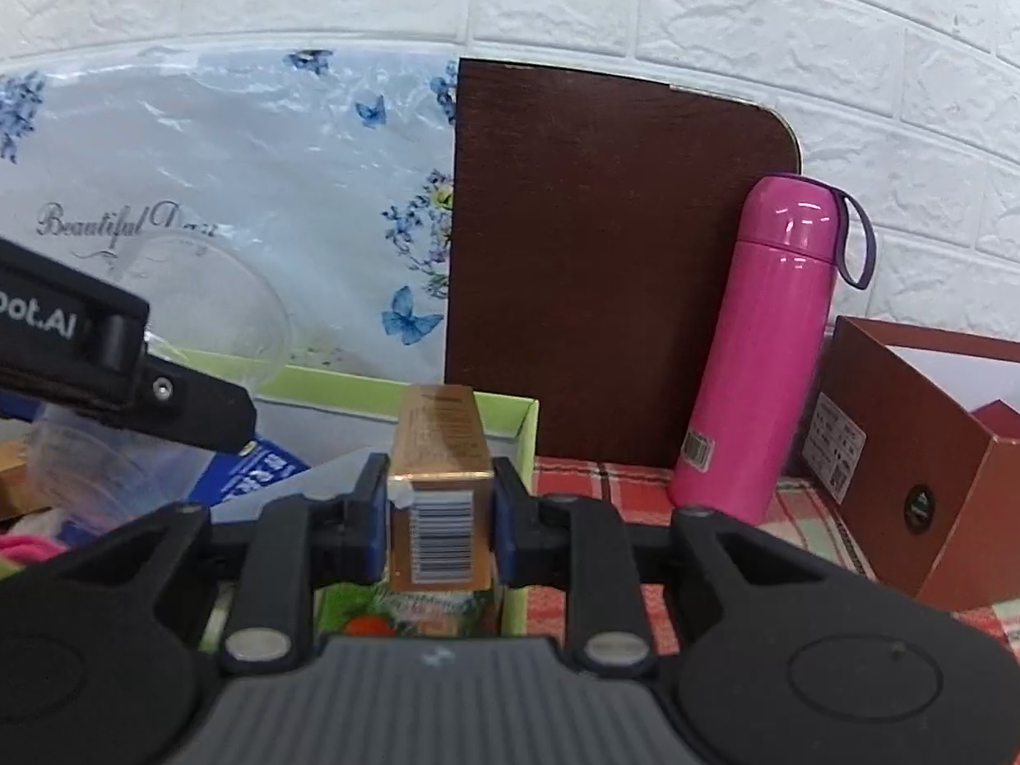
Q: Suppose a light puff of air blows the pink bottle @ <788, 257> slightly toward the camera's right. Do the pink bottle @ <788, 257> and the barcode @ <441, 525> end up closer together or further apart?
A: further apart
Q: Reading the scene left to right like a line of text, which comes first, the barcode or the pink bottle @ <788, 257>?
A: the barcode
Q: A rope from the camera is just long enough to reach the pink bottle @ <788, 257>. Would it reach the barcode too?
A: yes
